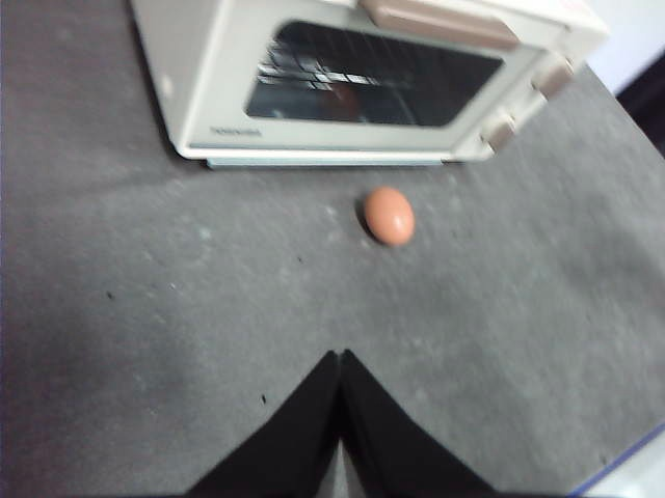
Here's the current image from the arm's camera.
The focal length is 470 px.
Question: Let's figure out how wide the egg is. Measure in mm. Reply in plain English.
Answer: Probably around 48 mm.

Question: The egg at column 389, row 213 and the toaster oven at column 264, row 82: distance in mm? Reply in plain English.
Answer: approx 171 mm

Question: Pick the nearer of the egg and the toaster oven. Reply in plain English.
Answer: The toaster oven, I think.

